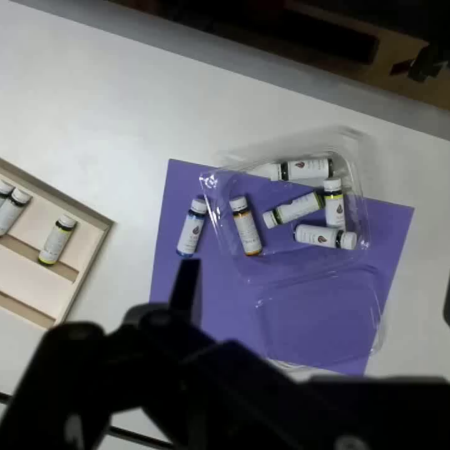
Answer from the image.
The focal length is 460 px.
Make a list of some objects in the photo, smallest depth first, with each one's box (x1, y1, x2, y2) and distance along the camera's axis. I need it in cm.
1. small glass bottle: [249, 158, 333, 181], 57.0 cm
2. small glass bottle: [323, 178, 346, 230], 57.8 cm
3. small glass bottle: [294, 224, 358, 250], 57.9 cm
4. small glass bottle: [262, 192, 324, 229], 58.3 cm
5. small glass bottle: [229, 196, 262, 256], 59.4 cm
6. small glass bottle: [176, 198, 207, 258], 60.0 cm
7. small glass bottle: [38, 214, 77, 265], 61.4 cm
8. clear plastic container: [200, 128, 381, 368], 64.1 cm
9. purple paper sheet: [150, 159, 413, 375], 65.3 cm

